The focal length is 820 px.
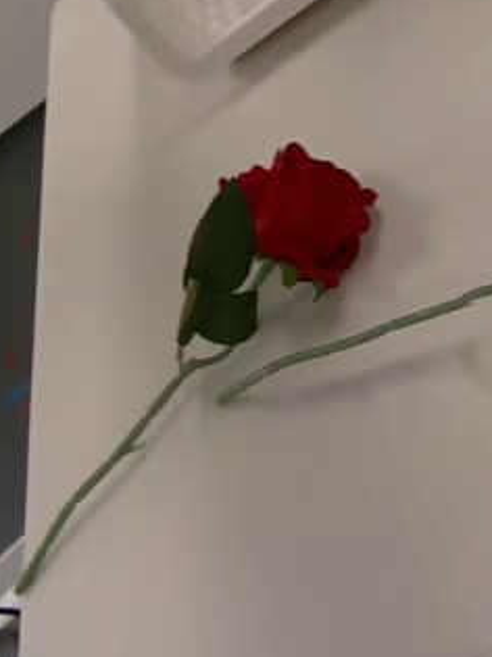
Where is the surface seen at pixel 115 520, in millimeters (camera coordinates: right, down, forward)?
(-72, 106, 494)

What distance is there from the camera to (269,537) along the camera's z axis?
0.417 m

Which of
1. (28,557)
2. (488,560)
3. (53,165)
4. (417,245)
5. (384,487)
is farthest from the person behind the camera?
(53,165)

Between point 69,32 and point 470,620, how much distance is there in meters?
0.780

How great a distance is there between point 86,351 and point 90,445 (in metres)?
0.077

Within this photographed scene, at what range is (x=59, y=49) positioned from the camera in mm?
903

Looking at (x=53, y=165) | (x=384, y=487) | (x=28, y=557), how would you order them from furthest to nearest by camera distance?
(x=53, y=165) > (x=28, y=557) > (x=384, y=487)

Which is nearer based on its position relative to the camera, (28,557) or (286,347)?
(286,347)

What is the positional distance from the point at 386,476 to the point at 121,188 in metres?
0.372

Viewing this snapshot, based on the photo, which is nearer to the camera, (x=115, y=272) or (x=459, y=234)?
(x=459, y=234)

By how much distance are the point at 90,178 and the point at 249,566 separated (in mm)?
405

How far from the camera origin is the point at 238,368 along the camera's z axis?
484 millimetres

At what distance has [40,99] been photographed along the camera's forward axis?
275.6 centimetres

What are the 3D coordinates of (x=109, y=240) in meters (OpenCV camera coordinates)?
(-0.104, -0.069, 0.642)

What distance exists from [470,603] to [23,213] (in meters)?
2.321

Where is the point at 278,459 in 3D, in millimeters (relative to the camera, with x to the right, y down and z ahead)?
(17, 66, 434)

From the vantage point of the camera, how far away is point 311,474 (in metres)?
0.416

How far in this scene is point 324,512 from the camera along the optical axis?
40.1 cm

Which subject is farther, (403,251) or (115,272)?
(115,272)

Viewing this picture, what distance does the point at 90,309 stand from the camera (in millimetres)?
612

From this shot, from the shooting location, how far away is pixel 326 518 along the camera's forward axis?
1.310 ft

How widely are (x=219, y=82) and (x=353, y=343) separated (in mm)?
327

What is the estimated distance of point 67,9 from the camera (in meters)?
0.950
